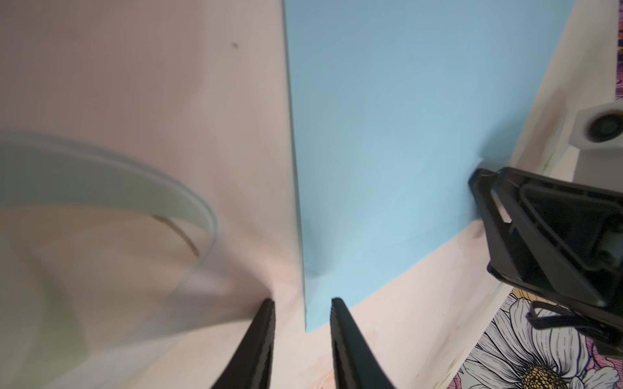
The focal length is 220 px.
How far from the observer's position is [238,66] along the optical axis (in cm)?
5.4

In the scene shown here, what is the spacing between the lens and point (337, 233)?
0.100 meters

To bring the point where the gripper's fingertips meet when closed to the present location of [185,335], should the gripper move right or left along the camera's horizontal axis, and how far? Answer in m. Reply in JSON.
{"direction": "left", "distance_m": 0.043}

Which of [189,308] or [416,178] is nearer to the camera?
[189,308]

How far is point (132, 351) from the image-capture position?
0.070m

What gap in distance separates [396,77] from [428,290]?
0.189m

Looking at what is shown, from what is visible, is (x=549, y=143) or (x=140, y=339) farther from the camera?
(x=549, y=143)

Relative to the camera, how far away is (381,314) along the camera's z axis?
0.164 meters

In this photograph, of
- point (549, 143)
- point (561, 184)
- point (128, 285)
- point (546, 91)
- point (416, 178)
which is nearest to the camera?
point (128, 285)

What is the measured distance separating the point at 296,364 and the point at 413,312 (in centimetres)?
13.0

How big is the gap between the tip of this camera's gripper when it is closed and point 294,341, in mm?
35

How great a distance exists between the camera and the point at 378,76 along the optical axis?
0.074m

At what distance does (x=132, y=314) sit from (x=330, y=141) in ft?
0.262

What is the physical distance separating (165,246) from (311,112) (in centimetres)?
5.6

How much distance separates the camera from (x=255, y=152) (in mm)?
65

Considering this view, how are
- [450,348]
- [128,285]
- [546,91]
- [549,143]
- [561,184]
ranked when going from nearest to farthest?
[128,285]
[561,184]
[546,91]
[549,143]
[450,348]

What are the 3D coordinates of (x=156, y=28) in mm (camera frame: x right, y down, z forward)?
(-30, -31, 45)

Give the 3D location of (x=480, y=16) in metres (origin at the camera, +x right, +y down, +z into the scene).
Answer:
(0.071, -0.065, 0.088)

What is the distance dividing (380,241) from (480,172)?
9.0cm

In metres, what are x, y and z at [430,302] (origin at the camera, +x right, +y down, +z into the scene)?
(0.124, 0.105, 0.216)

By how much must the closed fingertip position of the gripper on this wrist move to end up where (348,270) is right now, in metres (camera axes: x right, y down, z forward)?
(0.023, -0.009, 0.021)

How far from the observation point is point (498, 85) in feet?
0.378

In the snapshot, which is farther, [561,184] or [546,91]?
[546,91]

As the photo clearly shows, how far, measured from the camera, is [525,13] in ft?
0.338

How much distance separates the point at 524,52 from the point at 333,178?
0.420 feet

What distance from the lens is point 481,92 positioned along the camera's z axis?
10.8 cm

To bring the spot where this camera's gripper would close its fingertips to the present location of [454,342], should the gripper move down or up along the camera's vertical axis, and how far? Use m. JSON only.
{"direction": "down", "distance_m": 0.202}
